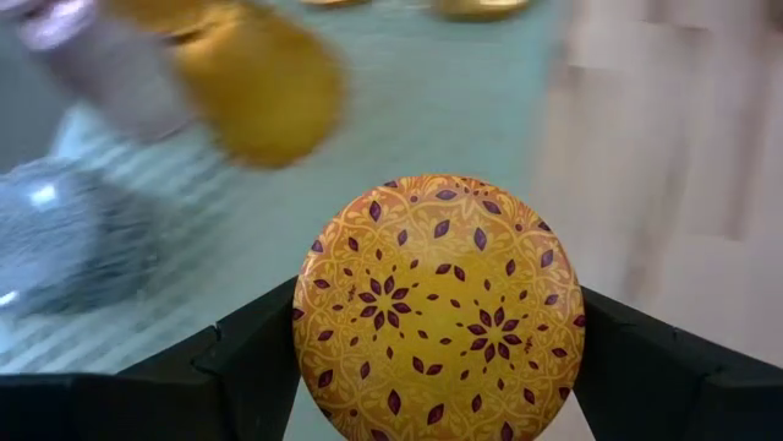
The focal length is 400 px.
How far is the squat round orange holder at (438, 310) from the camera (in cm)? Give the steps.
Real span ≈ 5.9 cm
Edges: (294, 308), (582, 308)
Apparent span = 582 - 294 = 288 px
Depth = focal length × real span / apparent span = 400 × 5.9 / 288 = 8.2 cm
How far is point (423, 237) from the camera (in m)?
0.08
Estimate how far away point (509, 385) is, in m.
0.08
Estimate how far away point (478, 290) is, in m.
0.08
